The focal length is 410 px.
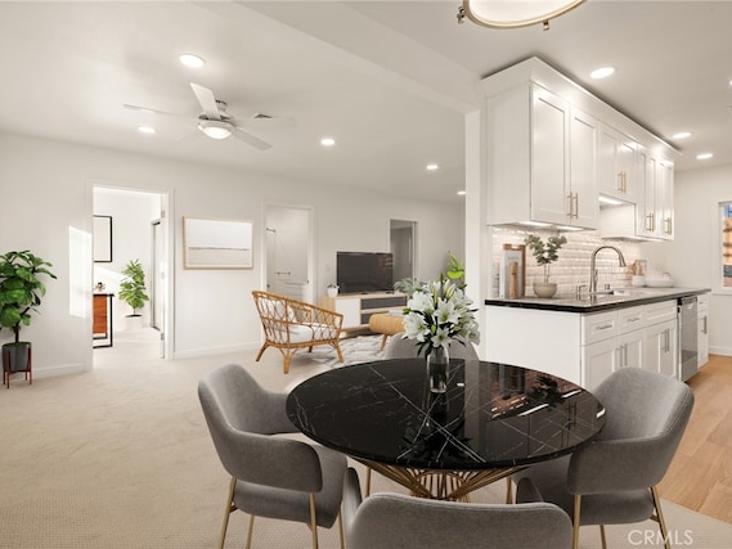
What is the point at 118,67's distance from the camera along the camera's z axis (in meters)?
2.82

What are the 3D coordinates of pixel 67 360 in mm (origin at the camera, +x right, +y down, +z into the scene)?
(-3347, 967, 4512)

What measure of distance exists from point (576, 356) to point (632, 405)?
3.81ft

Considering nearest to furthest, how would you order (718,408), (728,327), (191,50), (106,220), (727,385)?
(191,50) < (718,408) < (727,385) < (728,327) < (106,220)

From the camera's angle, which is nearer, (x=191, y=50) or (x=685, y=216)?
(x=191, y=50)

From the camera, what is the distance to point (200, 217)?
549cm

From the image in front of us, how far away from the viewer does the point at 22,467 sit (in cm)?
241

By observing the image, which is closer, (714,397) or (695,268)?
(714,397)

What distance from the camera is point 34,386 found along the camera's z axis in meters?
4.02

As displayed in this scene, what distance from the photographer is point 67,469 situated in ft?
7.83

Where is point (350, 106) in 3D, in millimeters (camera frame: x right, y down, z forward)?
(-137, -1466, 3570)

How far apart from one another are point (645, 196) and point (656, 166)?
1.72 ft

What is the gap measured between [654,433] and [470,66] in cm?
252

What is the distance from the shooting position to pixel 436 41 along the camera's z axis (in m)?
2.57

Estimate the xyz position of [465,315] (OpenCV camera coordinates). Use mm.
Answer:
(349, 146, 1463)

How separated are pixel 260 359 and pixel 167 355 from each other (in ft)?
3.90

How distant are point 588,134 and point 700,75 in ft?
2.58

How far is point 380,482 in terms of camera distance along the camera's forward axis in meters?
2.32

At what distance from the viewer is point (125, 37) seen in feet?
8.07

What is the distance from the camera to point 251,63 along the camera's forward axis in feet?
9.12

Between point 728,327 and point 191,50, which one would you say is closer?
point 191,50

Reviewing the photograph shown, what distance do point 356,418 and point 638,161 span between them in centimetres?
433

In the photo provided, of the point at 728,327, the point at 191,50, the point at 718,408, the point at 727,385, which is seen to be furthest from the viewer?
the point at 728,327
